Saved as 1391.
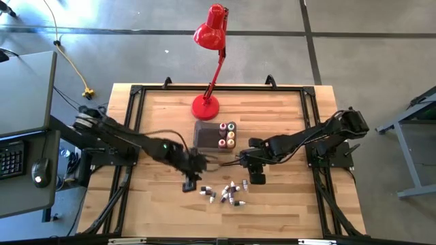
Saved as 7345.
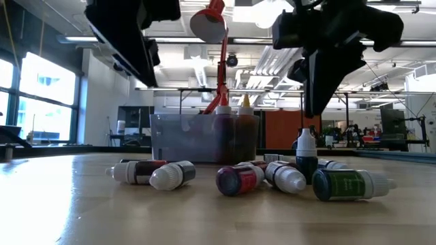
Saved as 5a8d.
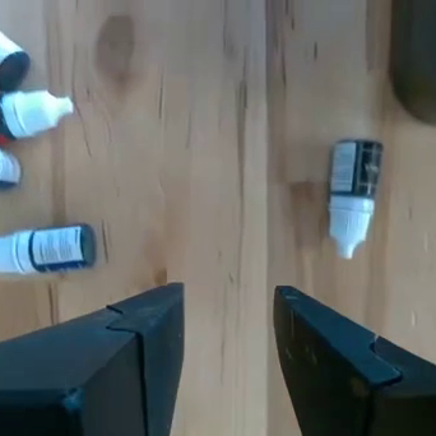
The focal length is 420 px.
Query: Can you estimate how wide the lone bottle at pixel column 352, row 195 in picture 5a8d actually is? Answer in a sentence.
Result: That'd be about 0.017 m.
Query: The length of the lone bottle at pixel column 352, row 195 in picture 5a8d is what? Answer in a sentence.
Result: It measures roughly 0.049 m.
